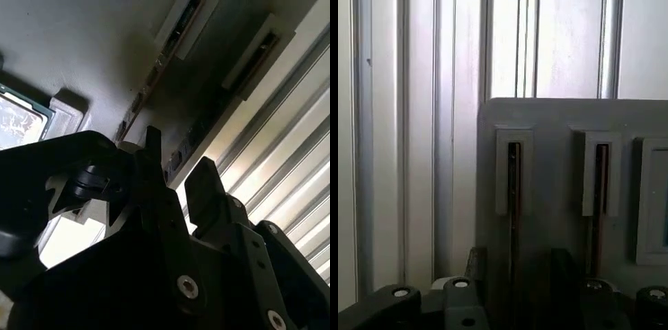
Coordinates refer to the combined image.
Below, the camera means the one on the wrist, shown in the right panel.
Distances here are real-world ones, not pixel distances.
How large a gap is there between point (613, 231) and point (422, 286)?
0.326 feet

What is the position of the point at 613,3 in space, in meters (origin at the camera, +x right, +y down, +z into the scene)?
(0.052, -0.077, 0.168)

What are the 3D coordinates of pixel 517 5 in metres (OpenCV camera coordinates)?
(0.007, -0.076, 0.167)

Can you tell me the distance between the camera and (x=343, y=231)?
0.18 m

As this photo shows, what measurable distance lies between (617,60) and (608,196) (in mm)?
67

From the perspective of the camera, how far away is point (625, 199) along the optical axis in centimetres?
16.8

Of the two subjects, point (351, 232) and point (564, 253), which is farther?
point (351, 232)

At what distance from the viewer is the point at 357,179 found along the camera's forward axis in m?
0.18

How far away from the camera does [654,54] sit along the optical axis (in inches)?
6.70

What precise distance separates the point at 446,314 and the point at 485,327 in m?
0.01

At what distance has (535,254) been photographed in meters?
0.17

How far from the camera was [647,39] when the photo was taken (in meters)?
0.17

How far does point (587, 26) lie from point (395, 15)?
0.09 meters

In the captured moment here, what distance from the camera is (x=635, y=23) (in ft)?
0.55

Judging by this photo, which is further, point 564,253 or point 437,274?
point 437,274

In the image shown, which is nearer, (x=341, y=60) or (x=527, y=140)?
(x=527, y=140)

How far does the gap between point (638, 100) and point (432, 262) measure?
129 millimetres

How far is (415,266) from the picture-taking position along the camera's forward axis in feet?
0.59

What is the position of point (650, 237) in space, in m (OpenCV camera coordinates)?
(0.068, 0.033, 0.164)

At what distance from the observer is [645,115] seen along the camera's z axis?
0.543 feet
